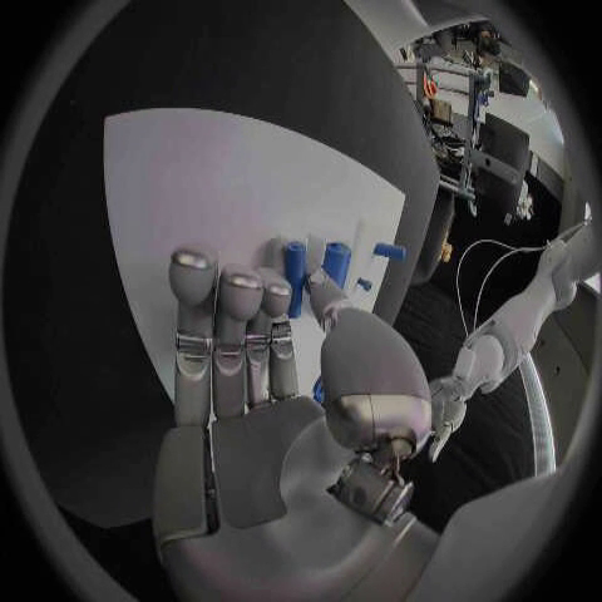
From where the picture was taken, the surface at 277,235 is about 4.9 inches away.
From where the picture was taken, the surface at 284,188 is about 4.4 inches away.
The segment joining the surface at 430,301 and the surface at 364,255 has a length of 97.1 inches.
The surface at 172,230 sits 3.0 inches from the camera.
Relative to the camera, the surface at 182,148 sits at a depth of 2.5 inches.
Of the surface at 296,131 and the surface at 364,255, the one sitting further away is the surface at 364,255.
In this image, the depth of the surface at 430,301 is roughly 75.2 inches.
